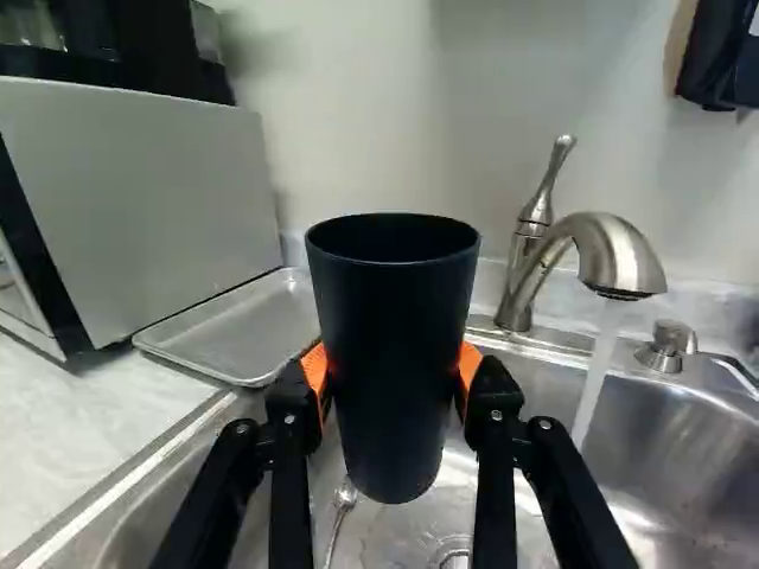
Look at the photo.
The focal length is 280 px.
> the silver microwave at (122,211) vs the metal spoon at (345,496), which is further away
the metal spoon
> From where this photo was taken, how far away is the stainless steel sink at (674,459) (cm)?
35.7 cm
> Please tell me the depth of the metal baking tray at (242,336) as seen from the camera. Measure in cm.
43.2 cm
